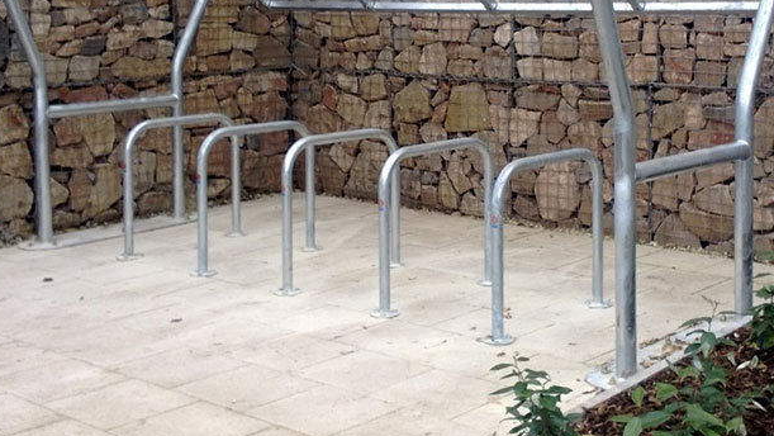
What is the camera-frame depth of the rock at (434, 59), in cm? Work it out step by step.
Edges: (434, 42), (434, 76)
True size across the view: about 23.1 cm
Size in the image = 76 - 42 = 34 px
Focal length: about 1230 px
Depth = focal length * true size / size in the image = 1230 * 23.1 / 34 = 835.7 cm
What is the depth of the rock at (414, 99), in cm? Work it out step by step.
Edges: (413, 81), (413, 123)
True size across the view: about 29.4 cm
Size in the image = 123 - 81 = 42 px
Depth = focal length * true size / size in the image = 1230 * 29.4 / 42 = 861.0 cm
